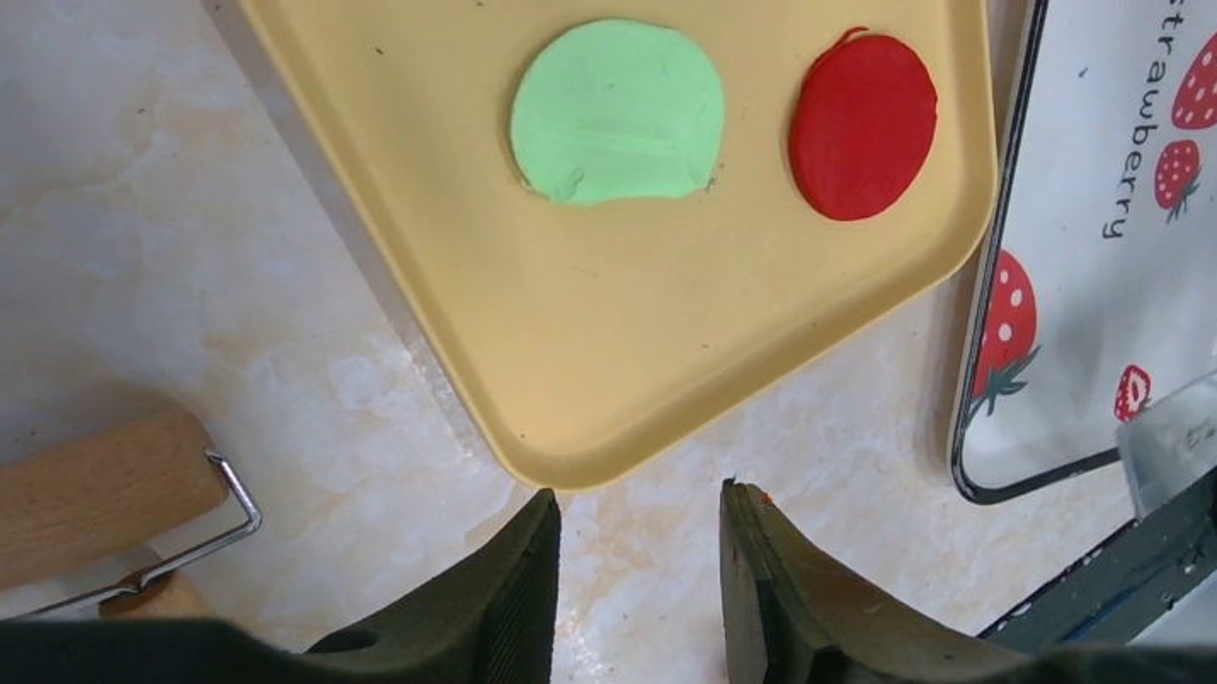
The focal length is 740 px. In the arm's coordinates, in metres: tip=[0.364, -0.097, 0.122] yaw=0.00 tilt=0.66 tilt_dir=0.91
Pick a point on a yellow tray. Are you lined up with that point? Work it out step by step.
Yellow tray: pixel (615, 315)
Spot straight below the gripper: (510, 364)
Error right in the picture ≈ 0.037 m
Error up in the picture ≈ 0.012 m
Picture right, in the arm's axes = (cos(yaw), sin(yaw)) = (cos(0.00), sin(0.00)) = (1.000, 0.000)
Picture up, in the arm's axes = (-sin(yaw), cos(yaw)) = (0.000, 1.000)
Move = error right × picture right + error up × picture up = 0.037 × (1.000, 0.000) + 0.012 × (0.000, 1.000) = (0.037, 0.012) m
Target = tip + move = (0.364, -0.097) + (0.037, 0.012) = (0.401, -0.085) m
Distance to move = √(0.037² + 0.012²) = 0.039 m
Lined up (within 0.02 m)? 0.039 ≥ 0.02, so no
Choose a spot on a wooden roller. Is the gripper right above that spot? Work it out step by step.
Wooden roller: pixel (68, 506)
Spot straight below the gripper: (510, 364)
Error right in the picture ≈ -0.115 m
Error up in the picture ≈ -0.012 m
Picture right, in the arm's axes = (cos(yaw), sin(yaw)) = (cos(0.00), sin(0.00)) = (1.000, 0.000)
Picture up, in the arm's axes = (-sin(yaw), cos(yaw)) = (0.000, 1.000)
Move = error right × picture right + error up × picture up = -0.115 × (1.000, 0.000) + (-0.012) × (0.000, 1.000) = (-0.115, -0.012) m
Target = tip + move = (0.364, -0.097) + (-0.115, -0.012) = (0.249, -0.109) m
Distance to move = √((-0.115)² + (-0.012)²) = 0.116 m
Lined up (within 0.02 m)? 0.116 ≥ 0.02, so no
